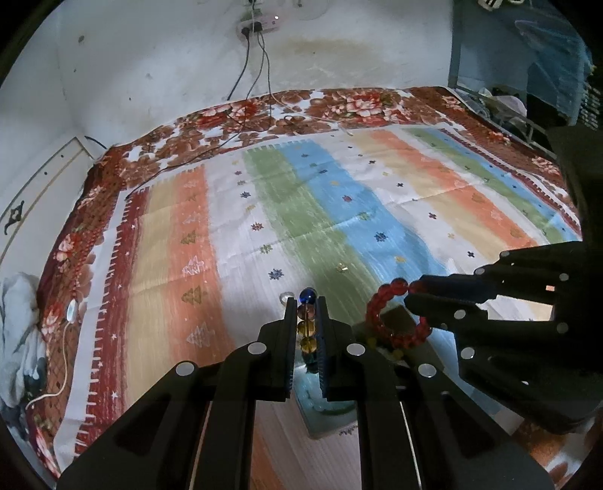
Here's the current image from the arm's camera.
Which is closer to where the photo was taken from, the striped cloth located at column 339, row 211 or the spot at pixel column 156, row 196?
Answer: The striped cloth located at column 339, row 211 sits closer.
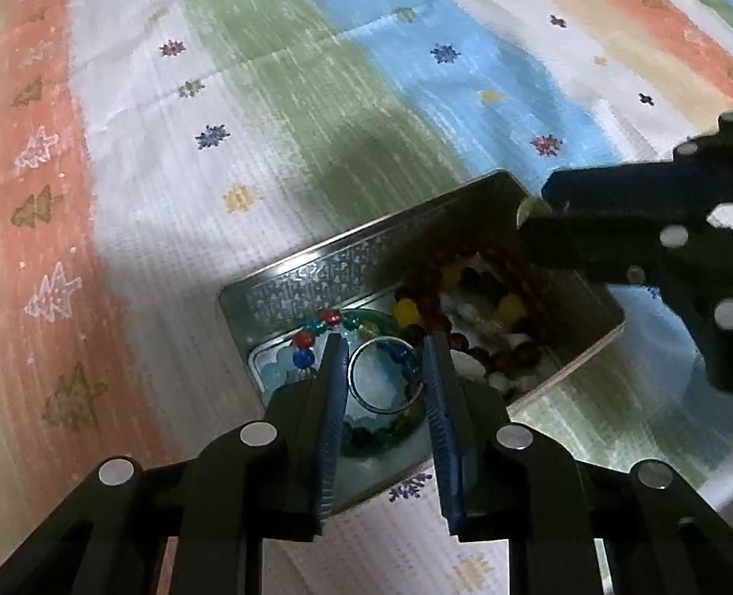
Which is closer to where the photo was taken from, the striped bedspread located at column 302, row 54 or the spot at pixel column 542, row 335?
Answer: The spot at pixel column 542, row 335 sits closer.
